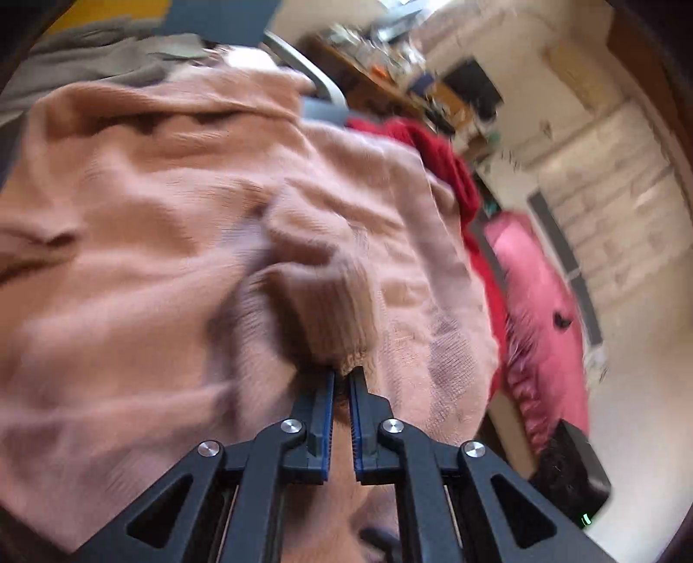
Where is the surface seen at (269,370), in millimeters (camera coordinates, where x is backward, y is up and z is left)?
(-112, -31, 32)

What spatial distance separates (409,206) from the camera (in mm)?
298

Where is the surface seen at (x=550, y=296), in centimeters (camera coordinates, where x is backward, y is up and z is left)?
(-106.7, 1.4, -107.9)

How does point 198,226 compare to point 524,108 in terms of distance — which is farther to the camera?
point 524,108

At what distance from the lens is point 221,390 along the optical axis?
0.116 metres

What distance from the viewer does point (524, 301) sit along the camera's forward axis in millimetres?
886

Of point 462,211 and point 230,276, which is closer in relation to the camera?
point 230,276

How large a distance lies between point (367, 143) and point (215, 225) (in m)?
0.217

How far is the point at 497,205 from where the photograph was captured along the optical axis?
2.207 meters

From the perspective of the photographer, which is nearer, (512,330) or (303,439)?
(303,439)

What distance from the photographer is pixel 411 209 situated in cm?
29.7

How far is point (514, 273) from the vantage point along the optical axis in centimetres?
89.7

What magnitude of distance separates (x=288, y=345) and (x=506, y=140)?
9.932 feet

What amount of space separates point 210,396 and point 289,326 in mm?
53

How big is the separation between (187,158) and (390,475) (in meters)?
0.231

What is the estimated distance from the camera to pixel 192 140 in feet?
0.519

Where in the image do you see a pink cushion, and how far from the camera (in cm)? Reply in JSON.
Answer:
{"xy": [537, 321], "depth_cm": 87.1}

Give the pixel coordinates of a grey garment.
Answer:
[87,65]

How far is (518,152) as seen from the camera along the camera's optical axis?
1975 millimetres
